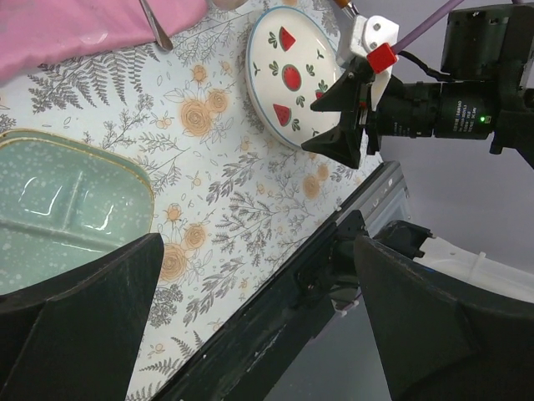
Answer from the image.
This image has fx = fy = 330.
Question: How should the gripper move sideways to get away from the spoon @ (162,39): to the left or to the right?
(a) left
(b) right
Answer: (b)

Question: In the photo, does the spoon @ (162,39) lie right or left of the strawberry plate @ (292,67)?
(a) left
(b) right
Answer: (a)

